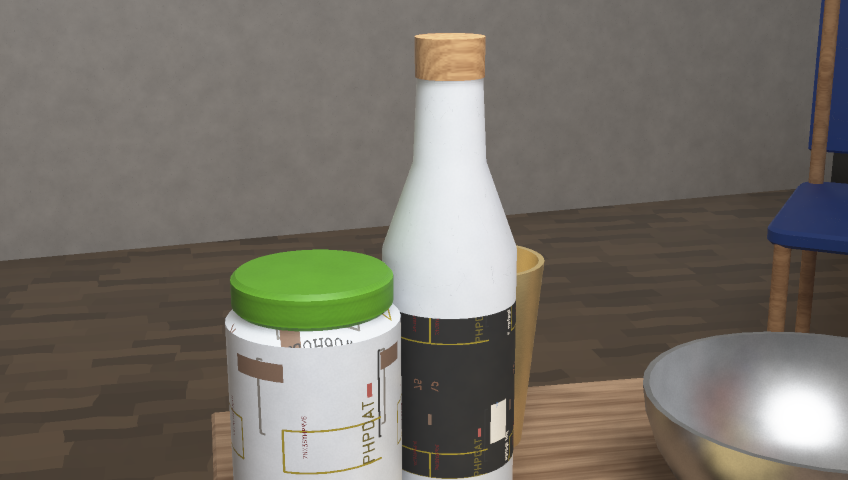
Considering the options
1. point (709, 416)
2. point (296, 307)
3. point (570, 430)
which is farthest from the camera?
point (570, 430)

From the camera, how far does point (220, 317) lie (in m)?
2.832

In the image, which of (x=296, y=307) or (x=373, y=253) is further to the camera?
(x=373, y=253)

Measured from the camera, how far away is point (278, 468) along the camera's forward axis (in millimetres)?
452

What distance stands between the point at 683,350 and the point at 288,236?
303.4 centimetres

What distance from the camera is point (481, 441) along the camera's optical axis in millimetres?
499

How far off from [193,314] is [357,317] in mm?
2480

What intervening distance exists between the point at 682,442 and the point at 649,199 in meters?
3.568

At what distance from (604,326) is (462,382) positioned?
7.596 feet

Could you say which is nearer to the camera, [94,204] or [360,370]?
[360,370]

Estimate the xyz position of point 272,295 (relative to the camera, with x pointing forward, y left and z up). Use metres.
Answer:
(0.437, 0.059, -0.021)

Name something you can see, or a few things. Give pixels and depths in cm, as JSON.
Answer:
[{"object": "jar", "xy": [314, 368], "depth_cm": 43.8}]

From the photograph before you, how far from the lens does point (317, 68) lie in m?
3.480

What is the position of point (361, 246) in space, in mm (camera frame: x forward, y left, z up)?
(3452, 191, -20)

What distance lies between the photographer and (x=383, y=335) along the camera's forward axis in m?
0.451

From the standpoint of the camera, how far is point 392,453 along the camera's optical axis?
0.471 metres

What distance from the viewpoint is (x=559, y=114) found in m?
3.789

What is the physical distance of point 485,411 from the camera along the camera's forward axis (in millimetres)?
496
